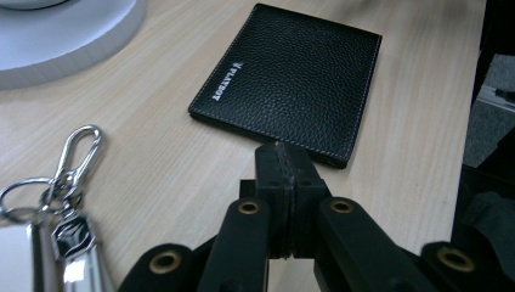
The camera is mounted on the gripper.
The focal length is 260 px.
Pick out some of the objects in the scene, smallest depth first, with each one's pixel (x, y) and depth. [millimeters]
1. silver metal keychain: [51, 247]; 118 mm
2. black leather wallet: [304, 80]; 175 mm
3. white round base: [43, 45]; 179 mm

